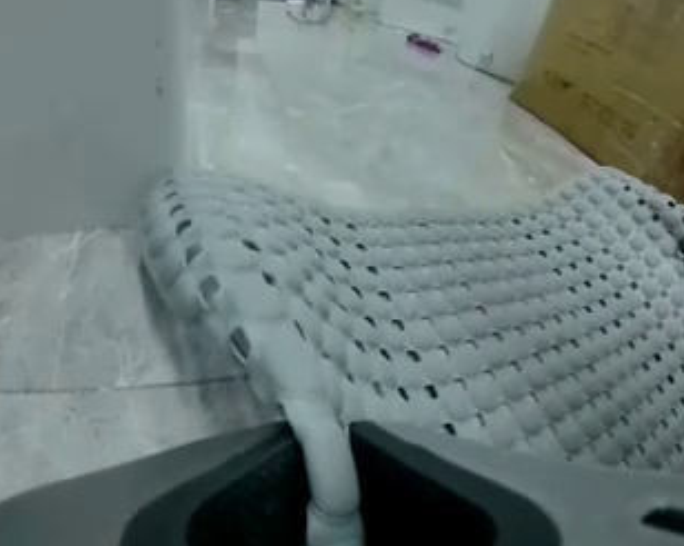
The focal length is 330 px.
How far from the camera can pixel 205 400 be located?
0.178m

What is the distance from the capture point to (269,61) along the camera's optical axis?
69.4 cm

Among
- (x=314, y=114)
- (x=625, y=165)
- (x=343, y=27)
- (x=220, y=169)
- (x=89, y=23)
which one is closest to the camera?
(x=89, y=23)

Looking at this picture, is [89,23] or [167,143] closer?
[89,23]

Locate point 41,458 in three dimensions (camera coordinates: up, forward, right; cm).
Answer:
(-10.1, 12.8, -15.9)

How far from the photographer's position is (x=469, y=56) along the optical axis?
4.169 feet

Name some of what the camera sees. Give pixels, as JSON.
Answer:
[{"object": "cardboard box", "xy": [667, 54]}]

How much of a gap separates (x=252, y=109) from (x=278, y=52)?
0.445 meters

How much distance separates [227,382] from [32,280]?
17.3 centimetres

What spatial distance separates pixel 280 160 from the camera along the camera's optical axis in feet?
1.253

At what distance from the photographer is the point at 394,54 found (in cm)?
106.0

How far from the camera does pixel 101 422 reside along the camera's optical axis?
0.153m

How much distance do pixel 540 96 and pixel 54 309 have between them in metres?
1.175

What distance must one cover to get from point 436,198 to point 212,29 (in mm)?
1012

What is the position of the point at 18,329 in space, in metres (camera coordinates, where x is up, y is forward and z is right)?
(-0.040, 0.168, -0.215)

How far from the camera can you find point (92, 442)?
0.473 feet

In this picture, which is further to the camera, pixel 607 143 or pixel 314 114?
pixel 607 143

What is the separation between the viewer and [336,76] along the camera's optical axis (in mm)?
689
